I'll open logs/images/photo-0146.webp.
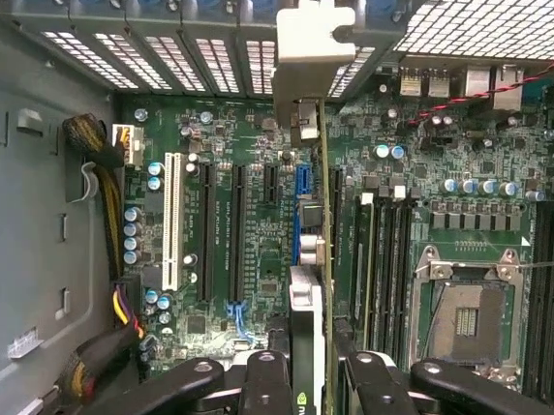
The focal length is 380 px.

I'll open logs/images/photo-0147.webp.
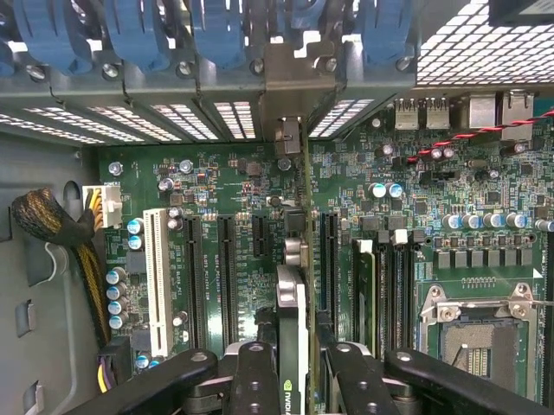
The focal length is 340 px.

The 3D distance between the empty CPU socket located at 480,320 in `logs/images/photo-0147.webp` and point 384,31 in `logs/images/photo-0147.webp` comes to 19.9 cm.
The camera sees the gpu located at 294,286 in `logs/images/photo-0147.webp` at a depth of 14.1 cm.
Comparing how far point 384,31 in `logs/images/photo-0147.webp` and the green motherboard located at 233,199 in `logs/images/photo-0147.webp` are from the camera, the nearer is point 384,31 in `logs/images/photo-0147.webp`.
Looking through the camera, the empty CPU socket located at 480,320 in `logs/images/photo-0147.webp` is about 21.2 cm away.
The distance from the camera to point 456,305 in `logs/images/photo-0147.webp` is 20.9 cm.
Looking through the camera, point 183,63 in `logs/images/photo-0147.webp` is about 9.2 cm away.
